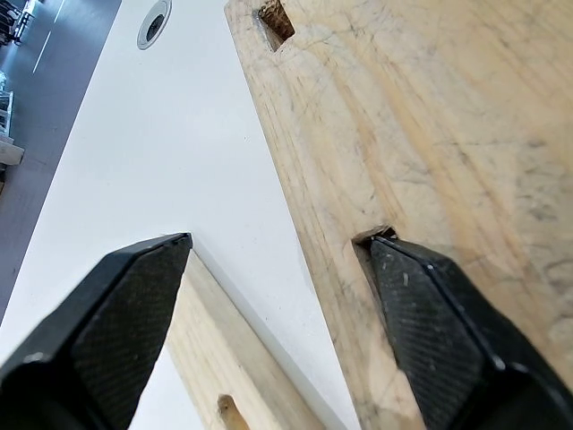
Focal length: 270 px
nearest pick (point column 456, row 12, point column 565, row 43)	point column 565, row 43
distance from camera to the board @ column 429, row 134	9.2cm
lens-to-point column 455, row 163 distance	8.6cm
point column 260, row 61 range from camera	13.5cm
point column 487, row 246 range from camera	7.7cm
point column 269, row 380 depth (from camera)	11.3cm
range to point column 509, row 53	8.3cm
